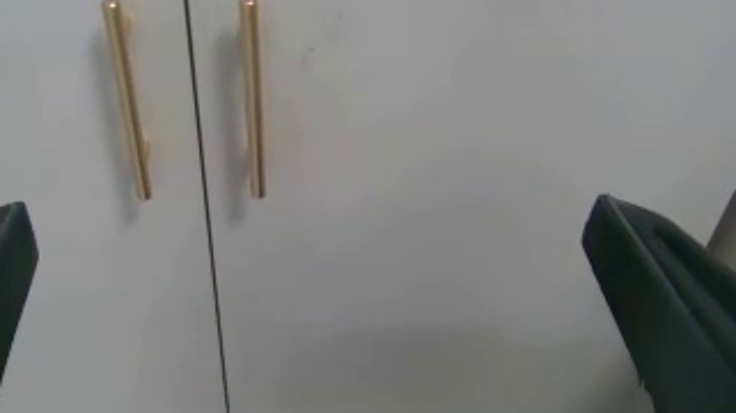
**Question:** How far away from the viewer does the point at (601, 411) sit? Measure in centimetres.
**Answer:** It's 78.1 cm away.

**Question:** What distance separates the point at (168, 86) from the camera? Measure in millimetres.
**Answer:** 468 mm or so.

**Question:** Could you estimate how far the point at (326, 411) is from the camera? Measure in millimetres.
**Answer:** 723 mm.

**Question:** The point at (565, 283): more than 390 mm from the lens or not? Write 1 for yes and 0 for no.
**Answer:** 1

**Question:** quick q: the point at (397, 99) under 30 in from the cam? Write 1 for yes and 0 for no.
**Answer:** 1

